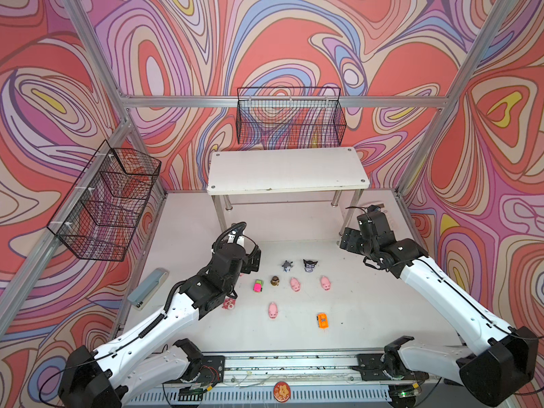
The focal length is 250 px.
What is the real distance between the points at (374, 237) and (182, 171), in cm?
91.8
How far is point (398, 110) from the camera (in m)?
0.966
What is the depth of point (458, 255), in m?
0.885
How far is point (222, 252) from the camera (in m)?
0.567
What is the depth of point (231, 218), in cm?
108.5
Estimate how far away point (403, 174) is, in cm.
121.7
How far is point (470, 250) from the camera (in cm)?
83.5
